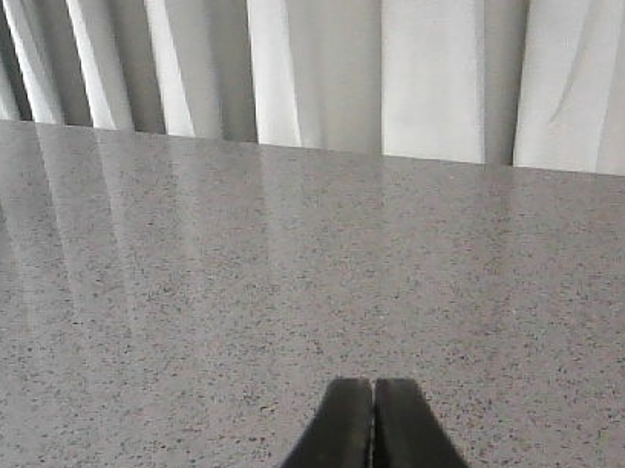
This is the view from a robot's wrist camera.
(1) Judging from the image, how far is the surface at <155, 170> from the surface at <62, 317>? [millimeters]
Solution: roughly 246 millimetres
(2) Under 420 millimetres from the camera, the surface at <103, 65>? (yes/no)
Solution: no
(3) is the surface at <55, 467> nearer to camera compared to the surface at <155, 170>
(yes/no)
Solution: yes
